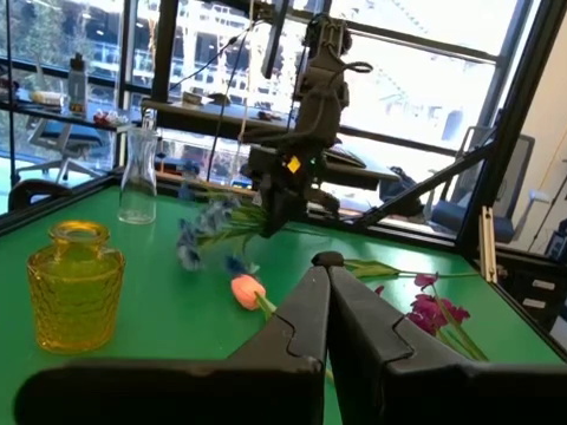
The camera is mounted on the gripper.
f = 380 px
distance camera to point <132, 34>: 3447 millimetres.
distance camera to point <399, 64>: 3436 millimetres.
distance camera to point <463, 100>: 3500 millimetres.
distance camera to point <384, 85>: 3487 millimetres.
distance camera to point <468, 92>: 3480 millimetres.
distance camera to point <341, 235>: 759 millimetres.
